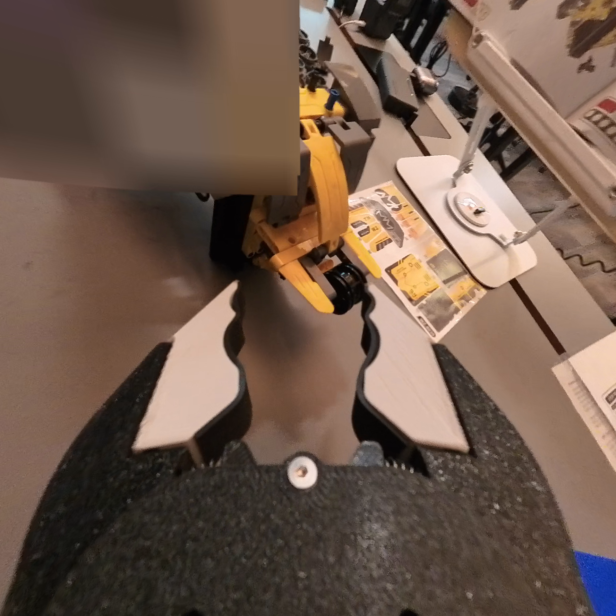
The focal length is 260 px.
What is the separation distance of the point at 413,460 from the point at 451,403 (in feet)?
0.061

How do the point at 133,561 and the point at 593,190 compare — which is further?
the point at 593,190

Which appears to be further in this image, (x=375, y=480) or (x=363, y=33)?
(x=363, y=33)

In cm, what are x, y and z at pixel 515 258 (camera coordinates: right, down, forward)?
(29.8, -7.1, 37.1)

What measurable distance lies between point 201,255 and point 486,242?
0.375m

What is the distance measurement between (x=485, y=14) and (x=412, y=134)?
7.53 inches

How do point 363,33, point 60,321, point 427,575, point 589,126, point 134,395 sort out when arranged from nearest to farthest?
point 427,575 → point 134,395 → point 60,321 → point 589,126 → point 363,33

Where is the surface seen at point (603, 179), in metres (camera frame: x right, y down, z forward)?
(0.228, -0.099, 0.199)

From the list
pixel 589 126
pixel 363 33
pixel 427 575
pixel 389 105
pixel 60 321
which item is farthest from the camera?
pixel 363 33

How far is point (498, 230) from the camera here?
15.21 inches

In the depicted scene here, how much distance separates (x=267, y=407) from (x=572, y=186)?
12.52 inches

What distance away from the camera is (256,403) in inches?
7.21

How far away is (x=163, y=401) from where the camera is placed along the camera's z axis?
0.070 meters

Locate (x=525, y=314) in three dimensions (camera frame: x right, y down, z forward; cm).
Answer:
(27.9, 0.8, 33.2)

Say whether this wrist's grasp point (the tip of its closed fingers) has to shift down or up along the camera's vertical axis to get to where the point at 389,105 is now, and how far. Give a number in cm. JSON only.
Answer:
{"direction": "up", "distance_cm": 32.0}

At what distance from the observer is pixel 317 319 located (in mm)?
228

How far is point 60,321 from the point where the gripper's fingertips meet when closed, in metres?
0.159

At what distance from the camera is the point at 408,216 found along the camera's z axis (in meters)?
0.335

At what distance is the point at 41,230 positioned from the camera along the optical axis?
182 millimetres

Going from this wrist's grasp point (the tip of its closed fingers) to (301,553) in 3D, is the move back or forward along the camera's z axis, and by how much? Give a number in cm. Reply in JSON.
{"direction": "back", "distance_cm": 11.1}

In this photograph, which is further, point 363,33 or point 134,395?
point 363,33

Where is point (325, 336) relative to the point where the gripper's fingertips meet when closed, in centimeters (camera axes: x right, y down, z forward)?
(1.5, 3.9, 7.1)

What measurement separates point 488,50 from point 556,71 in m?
0.062

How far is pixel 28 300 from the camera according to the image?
0.163 meters

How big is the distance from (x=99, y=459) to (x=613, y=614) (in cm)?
26.9

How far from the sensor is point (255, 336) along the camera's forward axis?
203 mm

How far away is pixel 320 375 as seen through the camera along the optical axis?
0.208 m
